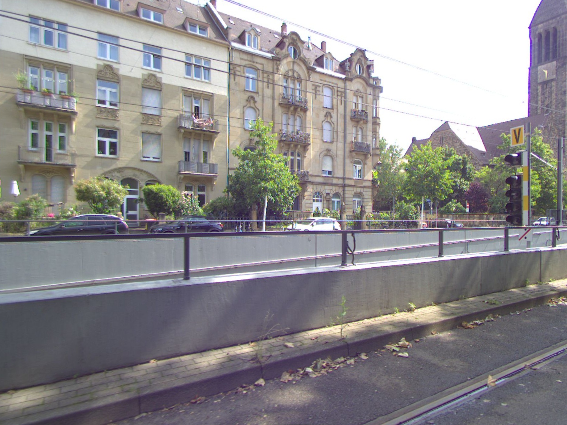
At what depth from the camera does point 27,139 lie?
2502 centimetres

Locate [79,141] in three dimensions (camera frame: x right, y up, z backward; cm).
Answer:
(-1488, 499, -2635)

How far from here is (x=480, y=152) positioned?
6619cm

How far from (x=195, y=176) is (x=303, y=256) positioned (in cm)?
1970

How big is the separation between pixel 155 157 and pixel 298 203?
14159mm

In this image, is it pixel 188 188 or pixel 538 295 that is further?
pixel 188 188

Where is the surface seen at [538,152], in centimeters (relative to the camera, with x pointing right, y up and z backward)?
(3763, 850, -4968)

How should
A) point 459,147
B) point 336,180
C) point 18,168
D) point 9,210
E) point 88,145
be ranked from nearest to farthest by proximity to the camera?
1. point 9,210
2. point 18,168
3. point 88,145
4. point 336,180
5. point 459,147

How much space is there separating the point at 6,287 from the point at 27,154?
65.3 feet

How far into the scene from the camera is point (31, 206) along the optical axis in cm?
2039

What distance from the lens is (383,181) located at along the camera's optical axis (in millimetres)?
60325

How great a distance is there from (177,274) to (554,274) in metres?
9.97

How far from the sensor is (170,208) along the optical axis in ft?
86.9

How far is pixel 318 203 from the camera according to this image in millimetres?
37319

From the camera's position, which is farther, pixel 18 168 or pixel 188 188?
pixel 188 188

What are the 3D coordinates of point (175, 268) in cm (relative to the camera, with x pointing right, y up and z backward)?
(-335, -167, -1099)

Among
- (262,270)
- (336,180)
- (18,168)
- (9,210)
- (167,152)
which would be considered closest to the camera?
(262,270)

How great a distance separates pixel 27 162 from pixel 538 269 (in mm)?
28570

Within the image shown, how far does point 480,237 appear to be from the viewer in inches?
773

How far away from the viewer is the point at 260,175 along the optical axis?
2244 cm

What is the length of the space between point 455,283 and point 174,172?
2732 cm

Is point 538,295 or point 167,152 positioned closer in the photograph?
point 538,295

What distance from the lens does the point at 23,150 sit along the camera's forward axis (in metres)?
24.7
